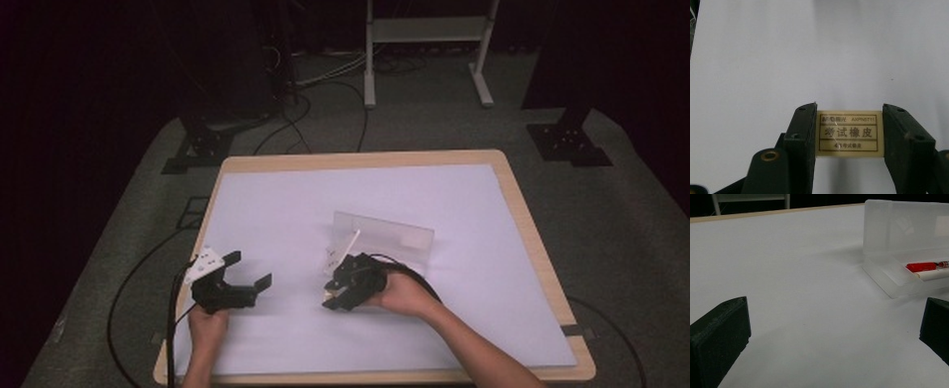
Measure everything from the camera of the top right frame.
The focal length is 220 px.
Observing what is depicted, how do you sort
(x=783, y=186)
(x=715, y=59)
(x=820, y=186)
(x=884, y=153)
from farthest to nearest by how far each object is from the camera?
(x=715, y=59), (x=820, y=186), (x=884, y=153), (x=783, y=186)

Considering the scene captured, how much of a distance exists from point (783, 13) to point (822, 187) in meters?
0.15

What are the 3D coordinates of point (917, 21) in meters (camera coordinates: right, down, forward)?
(0.082, -0.063, 0.177)

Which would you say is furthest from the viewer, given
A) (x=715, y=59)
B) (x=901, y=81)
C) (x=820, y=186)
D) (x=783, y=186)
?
(x=715, y=59)

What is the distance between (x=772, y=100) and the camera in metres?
0.16

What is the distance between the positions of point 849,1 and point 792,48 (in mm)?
68

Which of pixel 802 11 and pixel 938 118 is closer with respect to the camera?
pixel 938 118

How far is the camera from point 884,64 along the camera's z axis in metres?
0.17

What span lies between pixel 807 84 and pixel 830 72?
0.065 feet

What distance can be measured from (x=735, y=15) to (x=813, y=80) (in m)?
0.10

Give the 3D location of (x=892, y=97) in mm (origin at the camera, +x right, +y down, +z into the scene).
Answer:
(53, 0, 153)

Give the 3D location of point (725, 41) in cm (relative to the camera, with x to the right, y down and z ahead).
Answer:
(-8.0, -4.8, 18.9)

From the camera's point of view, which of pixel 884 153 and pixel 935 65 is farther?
pixel 935 65

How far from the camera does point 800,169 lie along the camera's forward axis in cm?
6.8

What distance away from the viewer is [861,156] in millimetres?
84

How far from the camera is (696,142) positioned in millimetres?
156

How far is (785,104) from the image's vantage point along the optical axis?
0.525 feet

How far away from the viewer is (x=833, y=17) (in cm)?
18.7

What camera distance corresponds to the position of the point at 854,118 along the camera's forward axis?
0.09 meters

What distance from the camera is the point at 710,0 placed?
0.21m

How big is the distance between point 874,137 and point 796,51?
11.3 cm

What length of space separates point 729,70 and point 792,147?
13.2 cm

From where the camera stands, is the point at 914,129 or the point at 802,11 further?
the point at 802,11
